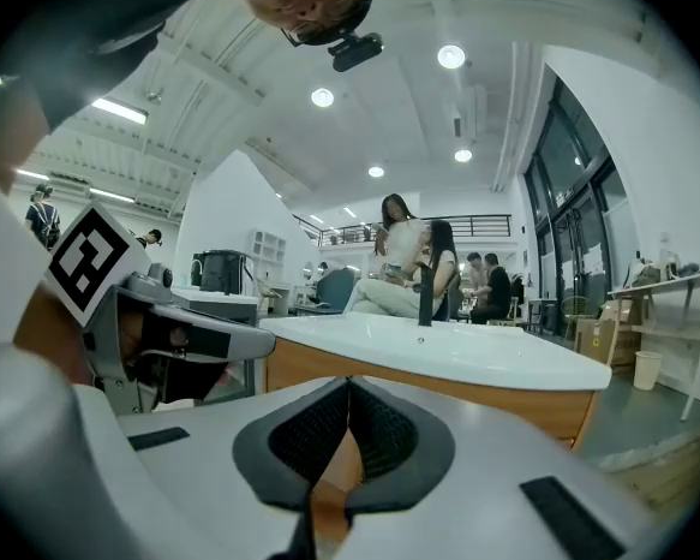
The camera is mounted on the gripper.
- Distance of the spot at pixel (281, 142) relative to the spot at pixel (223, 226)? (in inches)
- approx. 155.2 inches
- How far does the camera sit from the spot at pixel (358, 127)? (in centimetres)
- approx. 428.2 centimetres
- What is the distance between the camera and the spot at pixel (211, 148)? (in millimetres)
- approx. 1910 millimetres
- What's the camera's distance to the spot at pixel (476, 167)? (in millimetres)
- approx. 4581 millimetres
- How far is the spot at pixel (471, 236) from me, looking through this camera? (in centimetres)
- approx. 497.3 centimetres
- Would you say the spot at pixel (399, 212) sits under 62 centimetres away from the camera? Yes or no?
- no
